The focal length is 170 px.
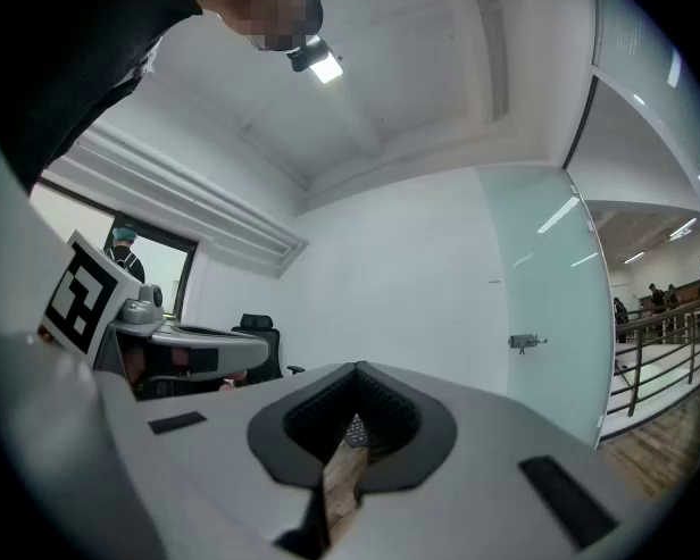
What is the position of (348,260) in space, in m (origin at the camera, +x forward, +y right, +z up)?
(1.693, -0.017, 0.192)

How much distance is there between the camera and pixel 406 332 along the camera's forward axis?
4.117 feet

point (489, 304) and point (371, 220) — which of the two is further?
point (371, 220)

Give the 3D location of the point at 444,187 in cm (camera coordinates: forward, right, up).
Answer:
(132.9, 85.7, 83.9)

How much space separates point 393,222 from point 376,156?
3.999 feet

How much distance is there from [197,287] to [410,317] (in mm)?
1974

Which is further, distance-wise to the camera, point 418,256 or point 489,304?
point 418,256

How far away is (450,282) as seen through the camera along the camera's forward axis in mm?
1166

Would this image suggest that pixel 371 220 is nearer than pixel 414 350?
No

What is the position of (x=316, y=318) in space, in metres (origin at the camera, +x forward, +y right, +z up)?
(1.735, -0.346, -0.399)

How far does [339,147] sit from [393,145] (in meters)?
0.751

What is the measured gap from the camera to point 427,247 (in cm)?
131.4

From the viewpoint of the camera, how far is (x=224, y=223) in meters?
1.594

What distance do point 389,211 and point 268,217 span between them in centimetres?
120.0

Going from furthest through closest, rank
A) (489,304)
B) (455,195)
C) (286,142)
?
(286,142) > (455,195) > (489,304)

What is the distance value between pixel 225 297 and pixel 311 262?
1025mm

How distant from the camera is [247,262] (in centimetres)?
187.6

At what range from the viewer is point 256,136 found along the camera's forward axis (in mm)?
1787

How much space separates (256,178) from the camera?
6.236 ft

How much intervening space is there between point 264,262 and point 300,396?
7.472ft

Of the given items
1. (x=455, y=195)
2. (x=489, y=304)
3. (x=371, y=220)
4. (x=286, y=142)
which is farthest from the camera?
(x=286, y=142)

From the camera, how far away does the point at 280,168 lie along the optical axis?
221.8 centimetres

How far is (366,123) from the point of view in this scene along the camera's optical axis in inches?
64.53
